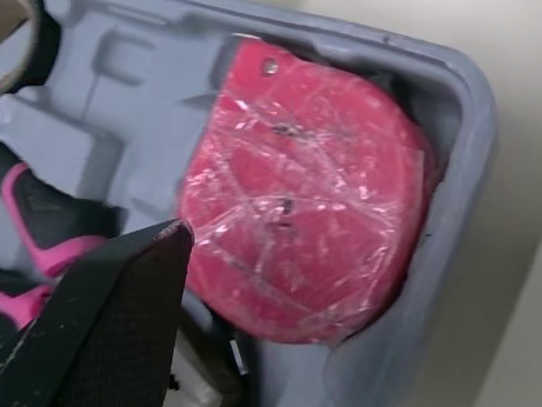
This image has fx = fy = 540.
Input: distance camera the tape measure at <309, 220>
(Unit: cm)
Output: 11.1 cm.
Input: How far into the scene is the surface at <145, 127>, counting from the camera, in cm?
Output: 16.1 cm.
Input: Range to the surface at <287, 167>, in cm?
Output: 11.6 cm.
